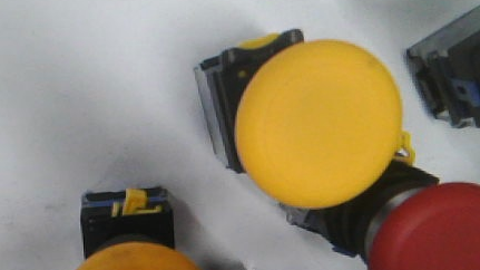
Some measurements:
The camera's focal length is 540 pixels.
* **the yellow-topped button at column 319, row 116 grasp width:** 3.8cm.
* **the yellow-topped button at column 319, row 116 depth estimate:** 12.3cm.
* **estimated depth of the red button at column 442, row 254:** 13.5cm.
